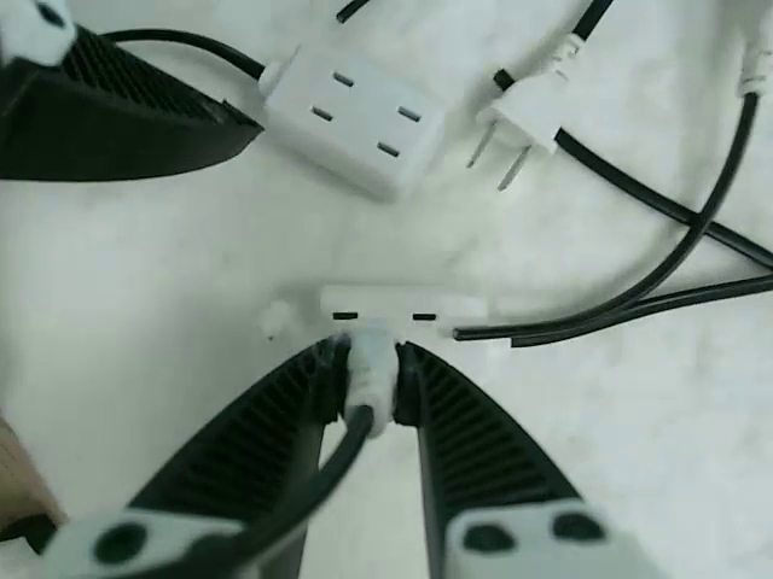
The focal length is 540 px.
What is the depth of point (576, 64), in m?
0.172
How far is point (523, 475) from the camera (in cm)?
8.9
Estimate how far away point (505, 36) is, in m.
0.174
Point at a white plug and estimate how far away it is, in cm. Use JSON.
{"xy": [371, 391], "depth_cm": 11.7}
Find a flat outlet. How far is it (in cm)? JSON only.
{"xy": [399, 298], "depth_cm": 16.6}
